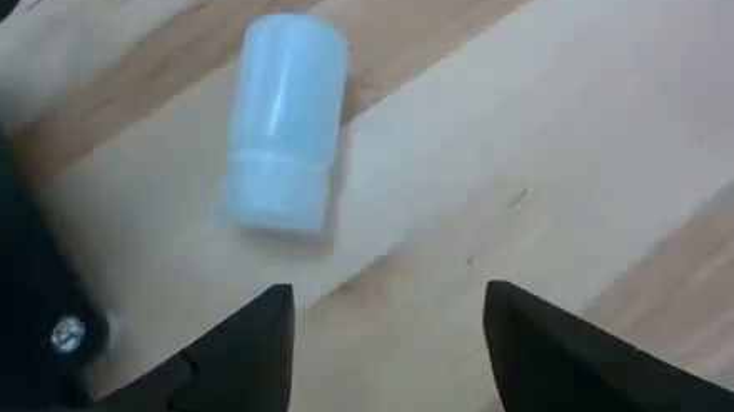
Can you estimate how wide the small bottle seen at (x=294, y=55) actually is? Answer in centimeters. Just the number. 3.3
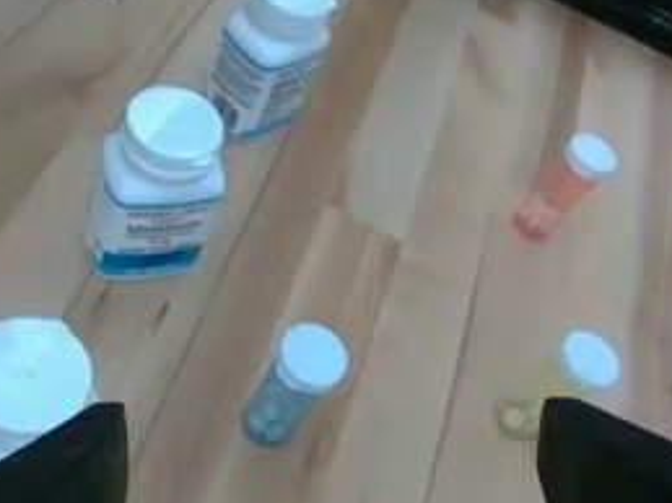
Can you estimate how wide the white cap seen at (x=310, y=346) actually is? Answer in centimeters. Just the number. 2.6
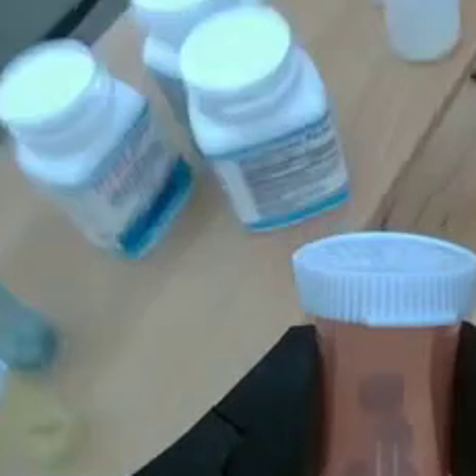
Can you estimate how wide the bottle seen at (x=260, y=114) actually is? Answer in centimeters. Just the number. 4.8
